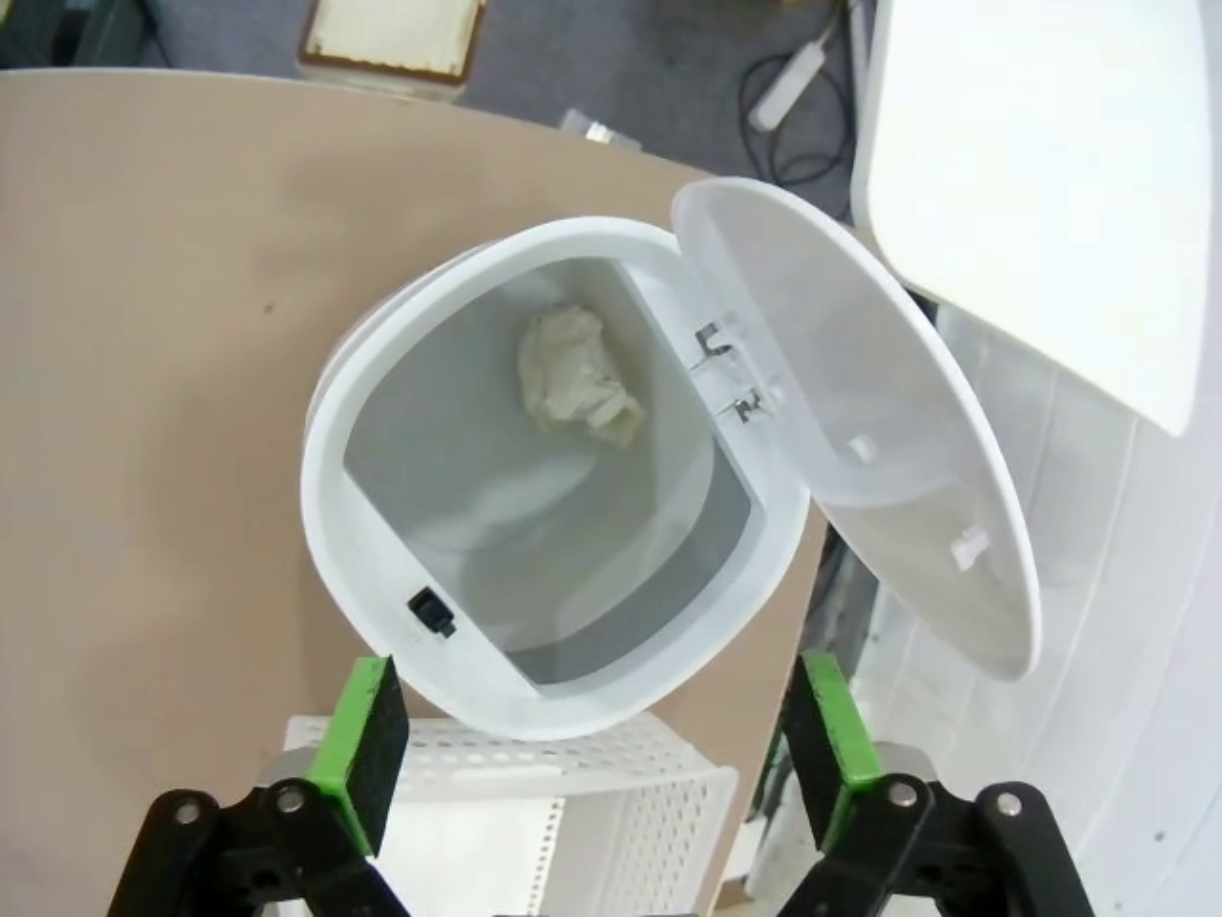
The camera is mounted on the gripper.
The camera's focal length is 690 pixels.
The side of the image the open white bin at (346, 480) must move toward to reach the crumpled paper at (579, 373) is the right.
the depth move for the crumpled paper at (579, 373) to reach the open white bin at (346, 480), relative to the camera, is closer
